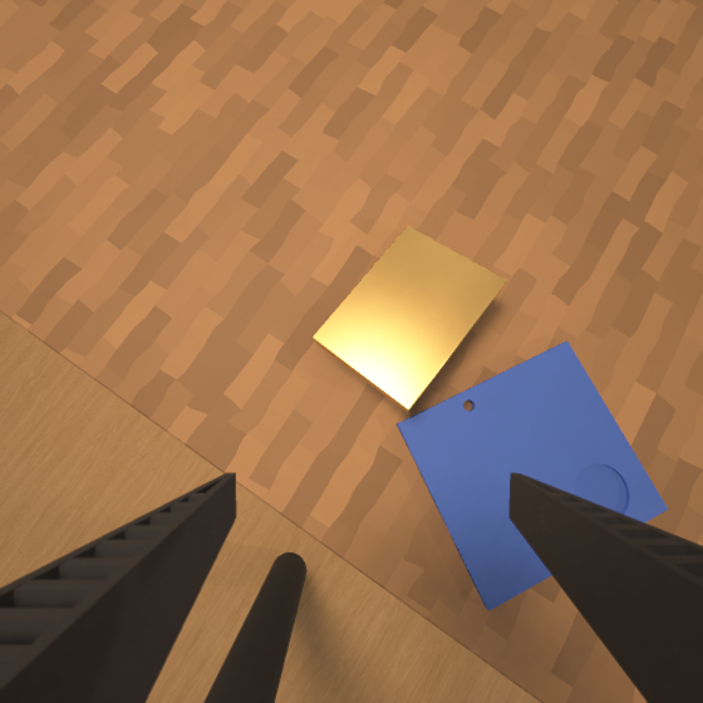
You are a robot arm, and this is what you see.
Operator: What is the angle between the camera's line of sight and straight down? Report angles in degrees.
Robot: 11°
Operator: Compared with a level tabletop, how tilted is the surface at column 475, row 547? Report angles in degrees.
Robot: 0°
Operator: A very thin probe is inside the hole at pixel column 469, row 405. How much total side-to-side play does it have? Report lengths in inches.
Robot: 0.4 inches
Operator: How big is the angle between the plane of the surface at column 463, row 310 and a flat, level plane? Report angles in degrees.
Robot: 12°
